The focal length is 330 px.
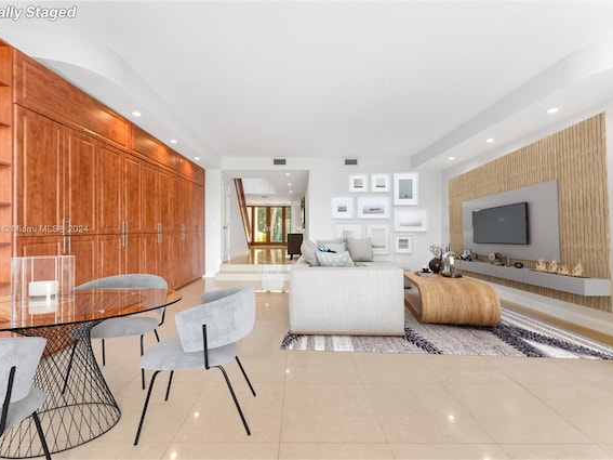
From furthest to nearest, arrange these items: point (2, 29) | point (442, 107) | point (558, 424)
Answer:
point (442, 107) > point (2, 29) > point (558, 424)

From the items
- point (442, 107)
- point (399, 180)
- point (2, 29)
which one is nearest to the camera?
point (2, 29)

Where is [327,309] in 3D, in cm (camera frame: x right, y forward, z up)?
(21, 341, -82)

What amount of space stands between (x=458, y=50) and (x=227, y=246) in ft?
22.0

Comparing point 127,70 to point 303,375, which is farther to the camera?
point 127,70

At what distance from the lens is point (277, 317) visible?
4193mm

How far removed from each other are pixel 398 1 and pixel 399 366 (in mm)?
2820

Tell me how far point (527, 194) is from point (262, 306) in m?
4.16

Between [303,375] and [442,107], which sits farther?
[442,107]

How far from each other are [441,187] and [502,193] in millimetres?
2223

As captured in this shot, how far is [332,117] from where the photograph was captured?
482cm

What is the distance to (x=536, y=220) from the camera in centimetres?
461

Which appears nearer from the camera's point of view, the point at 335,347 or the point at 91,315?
the point at 91,315

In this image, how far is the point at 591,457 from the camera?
1671 millimetres

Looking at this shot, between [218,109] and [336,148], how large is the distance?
2.87 metres

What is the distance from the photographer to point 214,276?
7280 millimetres

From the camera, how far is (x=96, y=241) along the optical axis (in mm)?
3541

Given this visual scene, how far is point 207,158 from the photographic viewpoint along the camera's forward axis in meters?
6.48

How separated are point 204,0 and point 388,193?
19.1 feet

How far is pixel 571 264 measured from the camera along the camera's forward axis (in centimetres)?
405

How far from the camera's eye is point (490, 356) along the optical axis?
294 centimetres

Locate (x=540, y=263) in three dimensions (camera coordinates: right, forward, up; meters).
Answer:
(3.06, 4.38, -0.44)

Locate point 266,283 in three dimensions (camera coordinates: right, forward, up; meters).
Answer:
(-0.81, 6.54, -1.07)
